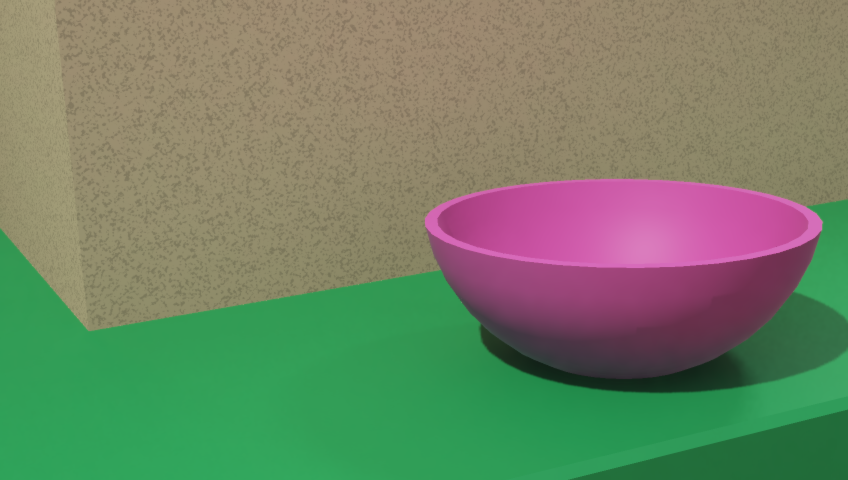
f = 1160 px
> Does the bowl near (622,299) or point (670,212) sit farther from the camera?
Point (670,212)
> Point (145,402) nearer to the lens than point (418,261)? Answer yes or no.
Yes
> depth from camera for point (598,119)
37.7 centimetres
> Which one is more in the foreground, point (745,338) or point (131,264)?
Point (745,338)
